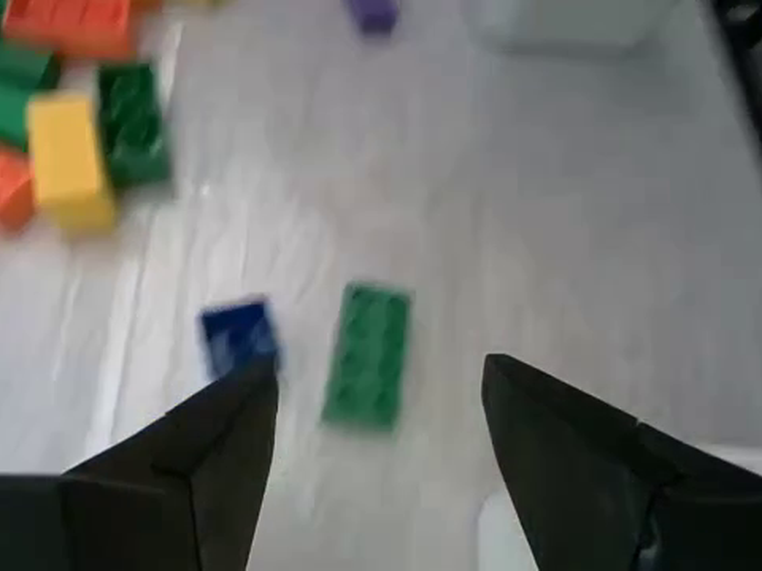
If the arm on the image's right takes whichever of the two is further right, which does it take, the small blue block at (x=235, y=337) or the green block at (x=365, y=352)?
the green block
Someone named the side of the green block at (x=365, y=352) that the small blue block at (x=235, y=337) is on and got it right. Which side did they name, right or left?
left
